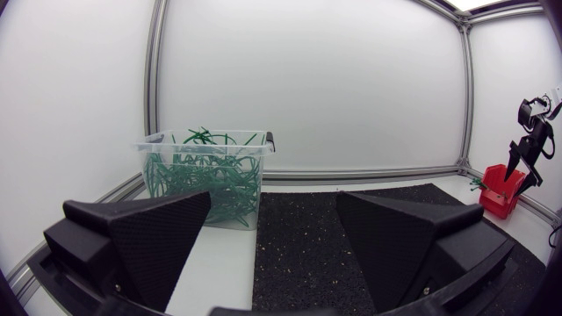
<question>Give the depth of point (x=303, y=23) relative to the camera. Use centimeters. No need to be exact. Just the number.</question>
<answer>55</answer>
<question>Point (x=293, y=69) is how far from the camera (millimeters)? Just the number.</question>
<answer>585</answer>
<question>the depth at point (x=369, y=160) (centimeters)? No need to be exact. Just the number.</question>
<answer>65</answer>
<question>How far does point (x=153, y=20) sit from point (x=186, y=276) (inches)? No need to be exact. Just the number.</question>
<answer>28</answer>
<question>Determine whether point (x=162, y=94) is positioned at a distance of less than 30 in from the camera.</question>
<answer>yes</answer>
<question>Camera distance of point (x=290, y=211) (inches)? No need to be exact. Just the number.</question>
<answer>17</answer>
